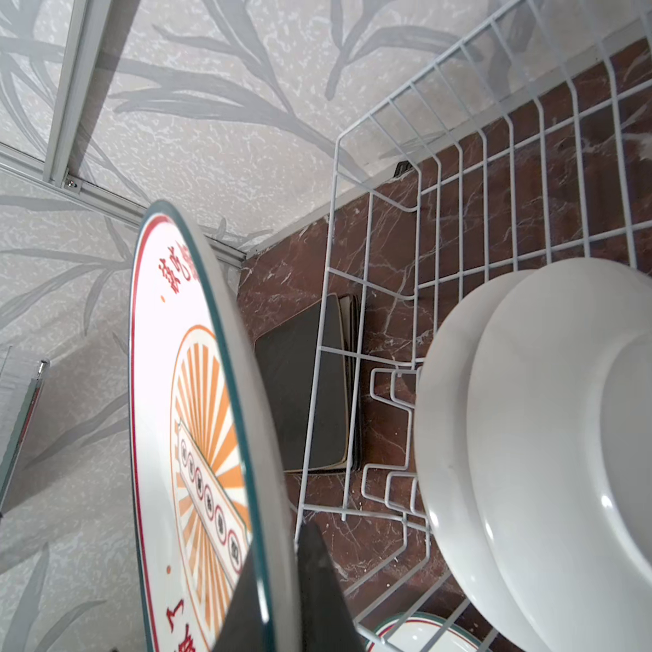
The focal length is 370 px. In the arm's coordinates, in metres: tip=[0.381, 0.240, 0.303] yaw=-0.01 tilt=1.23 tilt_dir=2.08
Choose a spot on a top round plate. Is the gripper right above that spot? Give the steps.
Top round plate: at (206, 463)
Where the gripper would land: (502, 536)
Offset right in the image ≈ -0.057 m
Offset up in the image ≈ 0.025 m
Image right, in the arm's axes = (cos(yaw), sin(yaw)) = (cos(-0.01), sin(-0.01)) = (1.000, -0.010)
Image up, in the arm's axes = (-sin(yaw), cos(yaw)) = (0.010, 1.000)
Move = offset right · image right + offset up · image up = -0.057 · (1.000, -0.010) + 0.025 · (0.010, 1.000) = (-0.057, 0.026) m
Goal = tip + move = (0.381, 0.240) + (-0.057, 0.026) = (0.324, 0.266) m
Length of the move = √((-0.057)² + 0.026²) = 0.063 m
Lined up (within 0.02 m)? 0.063 ≥ 0.02, so no
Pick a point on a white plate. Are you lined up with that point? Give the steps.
White plate: at (440, 415)
Where the gripper would land: (502, 536)
Offset right in the image ≈ -0.013 m
Offset up in the image ≈ 0.050 m
Image right, in the arm's axes = (cos(yaw), sin(yaw)) = (cos(-0.01), sin(-0.01)) = (1.000, -0.010)
Image up, in the arm's axes = (-sin(yaw), cos(yaw)) = (0.010, 1.000)
Move = offset right · image right + offset up · image up = -0.013 · (1.000, -0.010) + 0.050 · (0.010, 1.000) = (-0.012, 0.050) m
Goal = tip + move = (0.381, 0.240) + (-0.012, 0.050) = (0.369, 0.290) m
Length of the move = √((-0.012)² + 0.050²) = 0.051 m
Lined up (within 0.02 m)? 0.051 ≥ 0.02, so no
